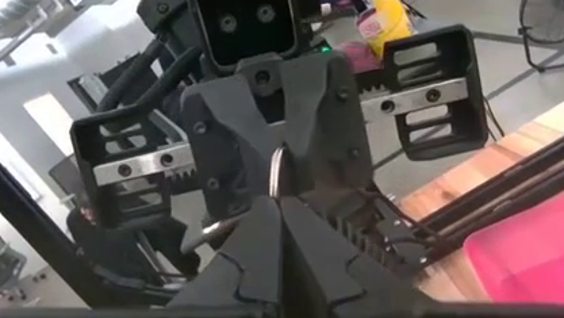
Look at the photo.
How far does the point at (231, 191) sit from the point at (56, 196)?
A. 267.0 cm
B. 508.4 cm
B.
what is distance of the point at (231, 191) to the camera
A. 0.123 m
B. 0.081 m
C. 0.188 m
C.
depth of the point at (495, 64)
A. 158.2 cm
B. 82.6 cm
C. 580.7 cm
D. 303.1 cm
D.
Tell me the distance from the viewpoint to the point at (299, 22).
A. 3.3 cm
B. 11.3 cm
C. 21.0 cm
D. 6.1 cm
C.
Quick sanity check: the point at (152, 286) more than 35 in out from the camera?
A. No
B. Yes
A.
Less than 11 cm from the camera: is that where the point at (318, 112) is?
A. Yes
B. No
B.
